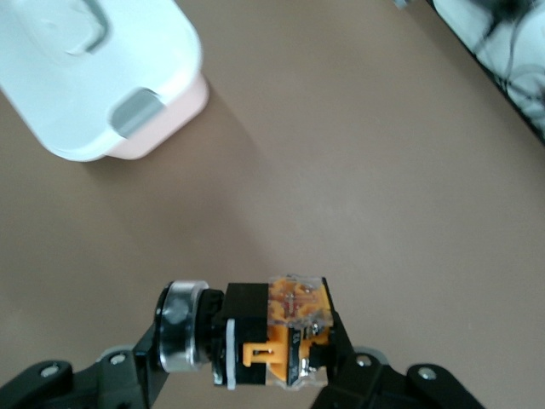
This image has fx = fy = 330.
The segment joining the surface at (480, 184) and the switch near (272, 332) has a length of 523 millimeters.
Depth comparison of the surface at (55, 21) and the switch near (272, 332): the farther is the surface at (55, 21).
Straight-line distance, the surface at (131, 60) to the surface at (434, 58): 461 millimeters.
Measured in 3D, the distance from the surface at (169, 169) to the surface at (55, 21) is 245 millimeters.
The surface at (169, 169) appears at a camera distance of 554 millimeters.
